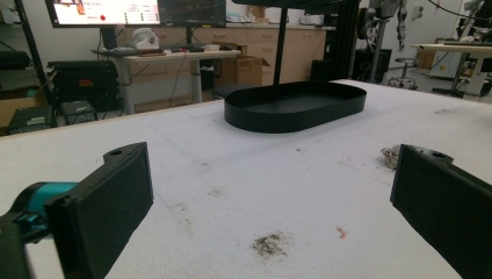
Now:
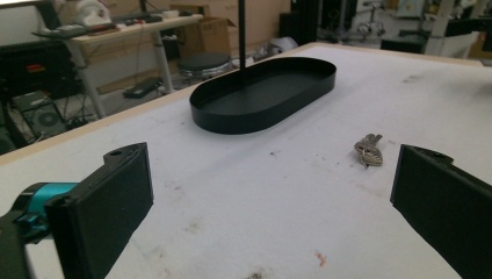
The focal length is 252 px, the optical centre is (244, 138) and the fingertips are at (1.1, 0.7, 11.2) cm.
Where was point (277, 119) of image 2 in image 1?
[305, 125]
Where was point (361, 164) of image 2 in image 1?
[388, 167]
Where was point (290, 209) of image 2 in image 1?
[313, 192]
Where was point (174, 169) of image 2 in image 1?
[203, 150]
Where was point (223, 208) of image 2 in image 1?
[246, 183]
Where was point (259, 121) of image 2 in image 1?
[288, 124]
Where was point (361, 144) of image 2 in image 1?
[388, 149]
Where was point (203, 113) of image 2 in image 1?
[237, 110]
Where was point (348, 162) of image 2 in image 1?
[374, 164]
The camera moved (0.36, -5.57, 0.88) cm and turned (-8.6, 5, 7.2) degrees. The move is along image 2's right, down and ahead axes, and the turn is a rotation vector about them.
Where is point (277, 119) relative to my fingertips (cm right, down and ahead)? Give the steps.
In image 1: (305, 125)
Lens distortion: small
Corrected for the turn = (305, 125) rotated by (8.6, -5, -7.2) degrees = (279, 81)
Disparity in y = 81 - 119 = -38 px
Pixels from centre = 81 - 138 = -57 px
Depth = (focal length · move down - pixels from centre · move ahead) / disparity = (252 · (-5.57) - (-57) · 0.88) / (-38) = (-1403.64 - (-50.16)) / (-38) = -1353.48 / (-38) = 35.6 cm
Right of the camera = (x - centre x) · depth / focal length = (277 - 244) · 35.6 / 252 = 4.7 cm
Down from the camera = (y - centre y) · depth / focal length = (119 - 138) · 35.6 / 252 = -2.7 cm
From the fingertips = (right, down, depth) - fingertips = (4.7, -2.7, 35.6) - (1.1, 0.7, 11.2) = (3.6, -3.4, 24.4) cm
Is that point where the fingertips would close? no
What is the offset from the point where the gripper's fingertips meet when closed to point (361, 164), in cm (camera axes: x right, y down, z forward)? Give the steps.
In image 1: (388, 167)
Lens distortion: small
Corrected for the turn = (388, 167) rotated by (8.6, -5, -7.2) degrees = (360, 113)
Disparity in y = 113 - 164 = -51 px
Pixels from centre = 113 - 138 = -25 px
Depth = (focal length · move down - pixels from centre · move ahead) / disparity = (252 · (-5.57) - (-25) · 0.88) / (-51) = (-1403.64 - (-22)) / (-51) = -1381.64 / (-51) = 27.1 cm
Right of the camera = (x - centre x) · depth / focal length = (361 - 244) · 27.1 / 252 = 12.6 cm
Down from the camera = (y - centre y) · depth / focal length = (164 - 138) · 27.1 / 252 = 2.8 cm
From the fingertips = (right, down, depth) - fingertips = (12.6, 2.8, 27.1) - (1.1, 0.7, 11.2) = (11.5, 2.1, 15.9) cm
Is that point where the fingertips would close? no
